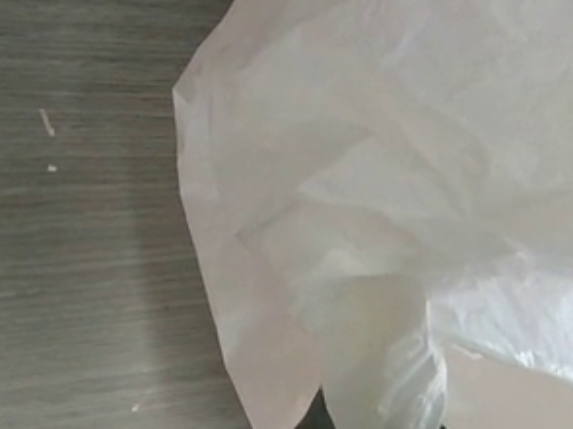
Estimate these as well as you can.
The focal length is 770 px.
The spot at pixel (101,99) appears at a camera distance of thirty-two centimetres.
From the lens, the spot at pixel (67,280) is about thirty-one centimetres away.
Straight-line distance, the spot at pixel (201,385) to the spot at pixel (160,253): six centimetres.
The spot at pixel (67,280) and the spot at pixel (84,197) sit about three centimetres from each other.
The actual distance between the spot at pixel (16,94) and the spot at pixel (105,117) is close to three centimetres.
